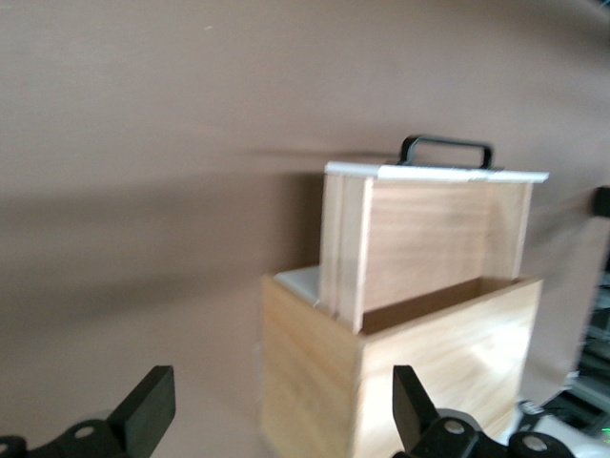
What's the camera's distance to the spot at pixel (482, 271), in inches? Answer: 24.4 in, roughly.
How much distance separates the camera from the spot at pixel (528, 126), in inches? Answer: Approximately 30.9 in.
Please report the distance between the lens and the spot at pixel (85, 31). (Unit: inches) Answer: Depth: 13.0 in.
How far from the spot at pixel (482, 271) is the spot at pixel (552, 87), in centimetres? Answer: They're about 48.6 cm apart.
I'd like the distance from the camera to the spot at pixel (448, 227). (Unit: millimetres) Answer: I'd say 551 mm.
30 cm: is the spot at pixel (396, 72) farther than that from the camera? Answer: yes
